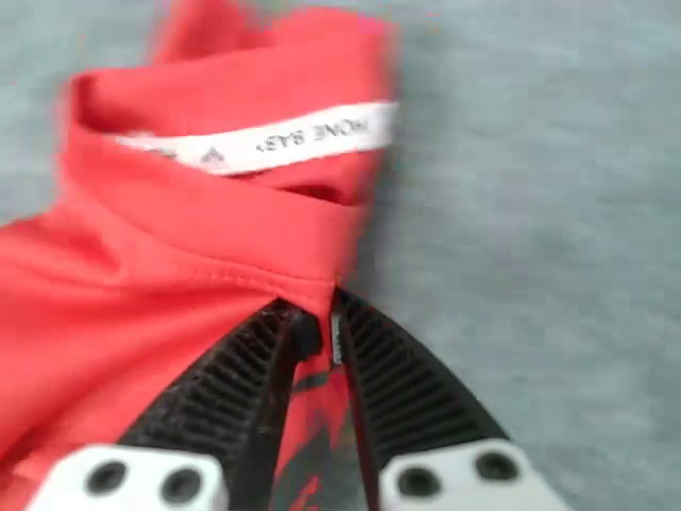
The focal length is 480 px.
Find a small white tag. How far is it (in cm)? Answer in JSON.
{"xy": [348, 128], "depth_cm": 13.9}
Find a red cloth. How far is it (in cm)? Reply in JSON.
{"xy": [154, 252], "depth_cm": 14.3}
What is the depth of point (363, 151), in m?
0.14
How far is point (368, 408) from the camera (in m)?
0.09
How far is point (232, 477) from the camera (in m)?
0.08
